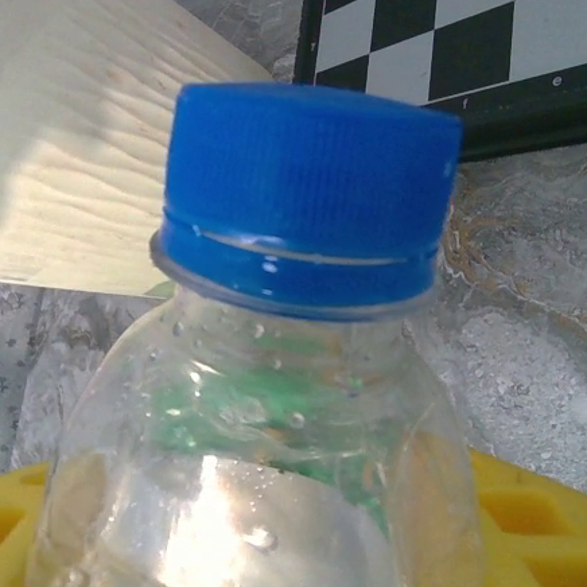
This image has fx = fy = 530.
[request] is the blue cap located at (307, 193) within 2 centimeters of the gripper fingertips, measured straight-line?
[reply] no
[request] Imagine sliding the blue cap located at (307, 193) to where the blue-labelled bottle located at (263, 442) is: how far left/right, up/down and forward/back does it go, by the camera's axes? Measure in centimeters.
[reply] left by 0.5 / down by 3.0 / forward by 0.4
